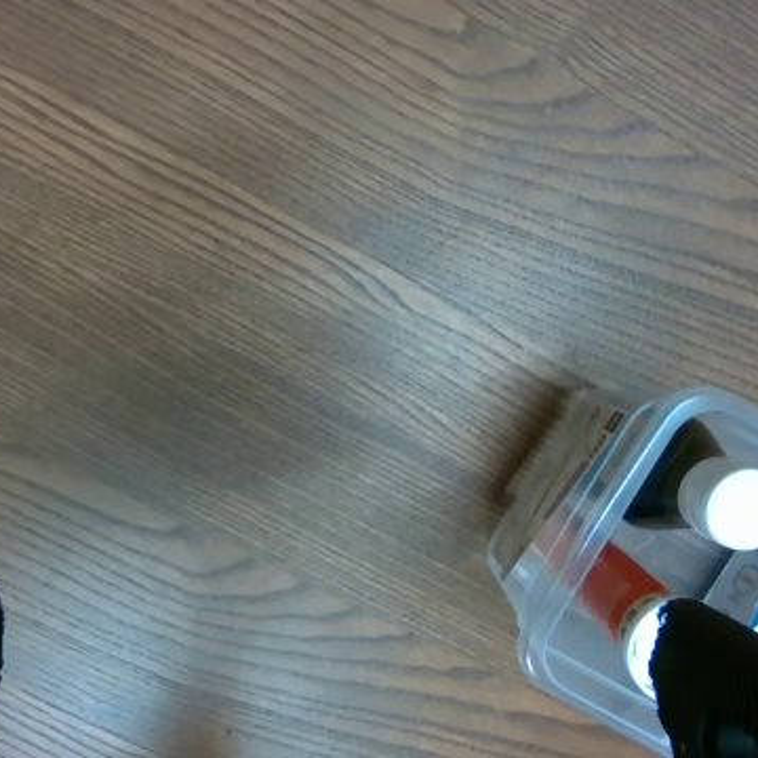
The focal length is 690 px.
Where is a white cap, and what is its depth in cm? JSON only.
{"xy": [731, 495], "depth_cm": 23.6}
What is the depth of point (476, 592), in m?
0.358
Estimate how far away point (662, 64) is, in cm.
32.9
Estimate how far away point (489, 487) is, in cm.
35.1
